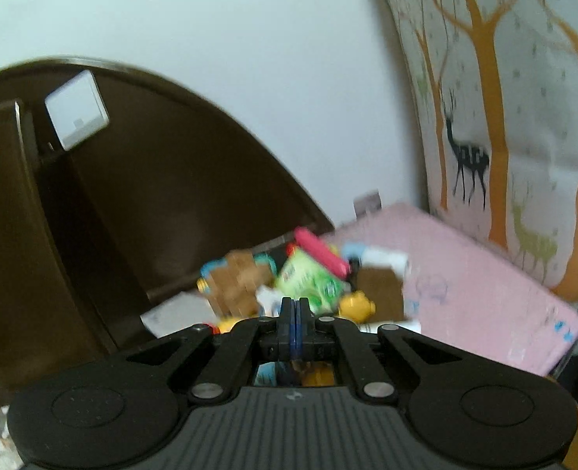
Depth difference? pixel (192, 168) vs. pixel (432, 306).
Around 9.2 cm.
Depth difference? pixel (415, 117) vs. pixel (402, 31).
Around 13.1 cm.
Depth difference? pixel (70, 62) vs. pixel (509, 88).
Around 7.2 cm.
